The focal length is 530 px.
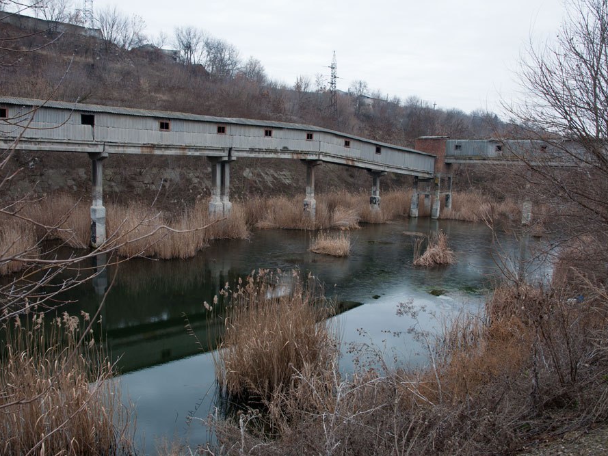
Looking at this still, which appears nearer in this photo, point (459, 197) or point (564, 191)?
point (564, 191)

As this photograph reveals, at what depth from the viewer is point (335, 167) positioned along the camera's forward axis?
34.8m

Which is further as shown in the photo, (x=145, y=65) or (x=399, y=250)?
(x=145, y=65)

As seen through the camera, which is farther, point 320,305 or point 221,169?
point 221,169

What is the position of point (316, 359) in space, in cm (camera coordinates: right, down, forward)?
(16, 174, 700)

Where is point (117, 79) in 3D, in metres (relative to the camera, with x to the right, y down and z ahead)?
(-11.54, -9.20, 32.52)

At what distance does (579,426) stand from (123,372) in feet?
19.9

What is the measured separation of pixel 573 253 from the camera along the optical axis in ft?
26.4

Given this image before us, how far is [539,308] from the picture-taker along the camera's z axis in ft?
16.3

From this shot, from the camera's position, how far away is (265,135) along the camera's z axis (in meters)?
19.7

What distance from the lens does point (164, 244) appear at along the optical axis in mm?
14475

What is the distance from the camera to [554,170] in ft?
27.0

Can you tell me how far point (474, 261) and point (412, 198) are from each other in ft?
34.5

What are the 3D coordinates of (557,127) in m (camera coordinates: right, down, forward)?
(3.86, -1.53, 8.07)

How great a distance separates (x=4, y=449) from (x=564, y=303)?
19.5ft

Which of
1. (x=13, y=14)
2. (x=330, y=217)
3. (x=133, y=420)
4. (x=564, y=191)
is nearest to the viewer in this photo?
(x=13, y=14)

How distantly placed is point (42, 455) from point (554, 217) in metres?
7.16

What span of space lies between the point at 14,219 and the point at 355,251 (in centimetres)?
976

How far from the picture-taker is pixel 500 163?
9.80 m

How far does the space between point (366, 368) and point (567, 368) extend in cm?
255

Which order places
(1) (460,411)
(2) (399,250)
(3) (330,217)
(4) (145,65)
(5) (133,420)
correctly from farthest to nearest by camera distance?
(4) (145,65) > (3) (330,217) > (2) (399,250) > (5) (133,420) > (1) (460,411)

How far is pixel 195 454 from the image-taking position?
15.2 feet

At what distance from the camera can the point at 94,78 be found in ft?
105
